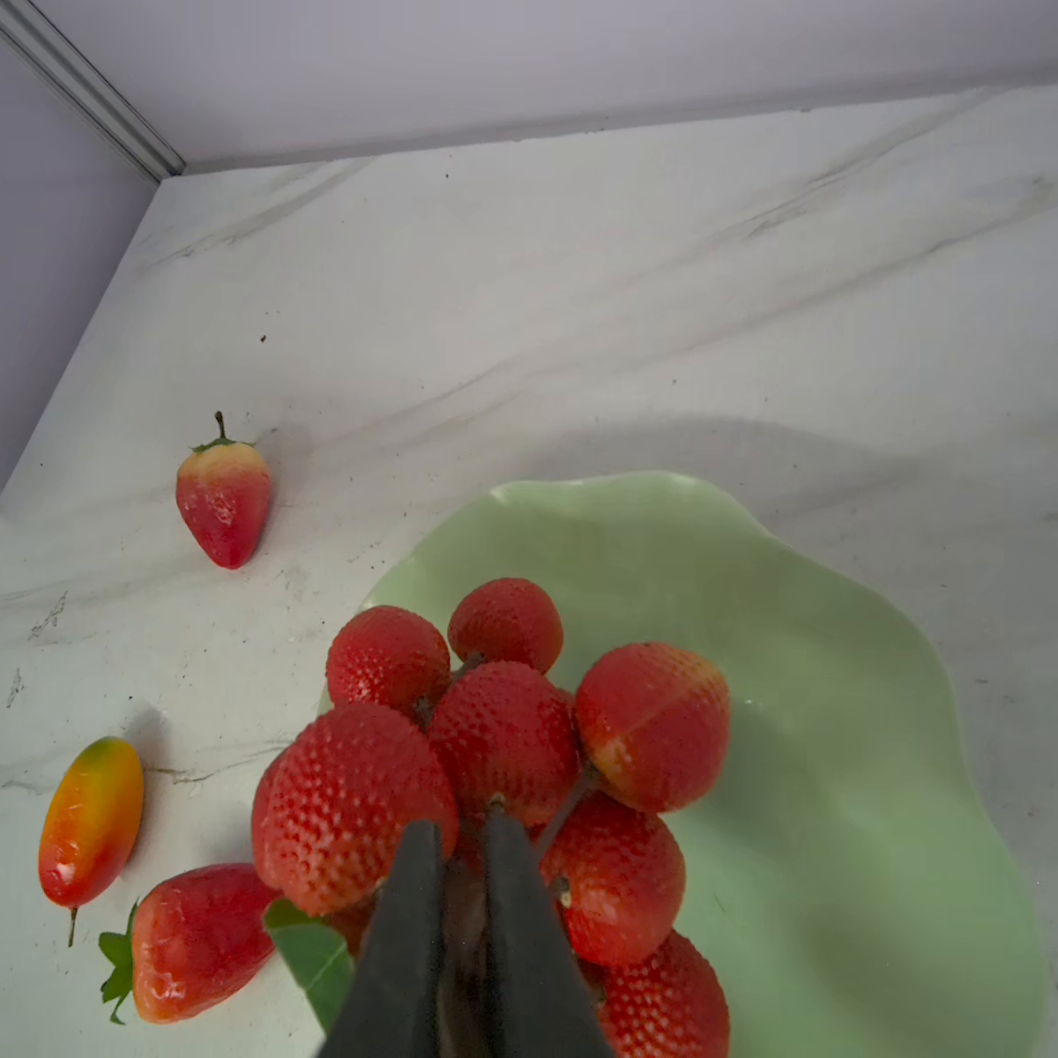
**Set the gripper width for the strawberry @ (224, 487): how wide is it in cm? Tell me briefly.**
6.0 cm, roughly.

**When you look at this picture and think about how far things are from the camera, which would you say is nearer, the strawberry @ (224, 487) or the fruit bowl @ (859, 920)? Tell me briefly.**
The nearer one is the fruit bowl.

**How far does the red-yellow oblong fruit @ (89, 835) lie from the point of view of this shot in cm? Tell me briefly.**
The red-yellow oblong fruit @ (89, 835) sits about 32.4 cm away.

